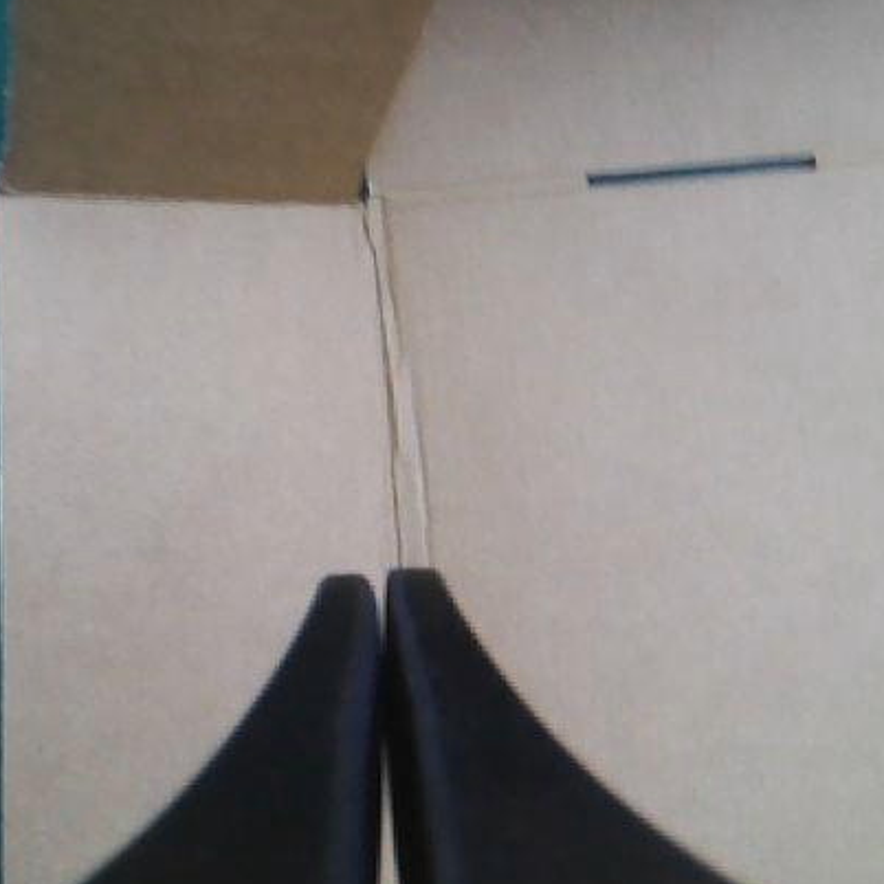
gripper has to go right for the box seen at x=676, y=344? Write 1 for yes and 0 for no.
1
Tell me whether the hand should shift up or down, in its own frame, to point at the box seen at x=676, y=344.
Down.
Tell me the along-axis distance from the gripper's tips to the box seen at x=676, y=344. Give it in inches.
Roughly 7.1 in.
